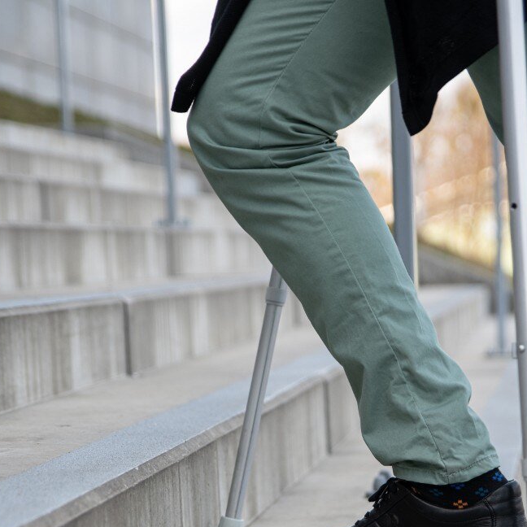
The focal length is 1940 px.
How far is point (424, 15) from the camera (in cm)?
193.2
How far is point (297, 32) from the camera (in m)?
2.008
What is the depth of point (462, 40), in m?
1.936
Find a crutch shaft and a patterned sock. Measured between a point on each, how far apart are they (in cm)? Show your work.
Crutch shaft: at (250, 424), depth ~ 231.0 cm
Patterned sock: at (460, 490), depth ~ 214.0 cm
Gap in the image plane ~ 25.6 cm
Depth gap = 231.0 - 214.0 = 17.0 cm
Distance = sqrt(gap in the image plane**2 + depth gap**2) = sqrt(25.6**2 + 17.0**2) = 30.7 cm
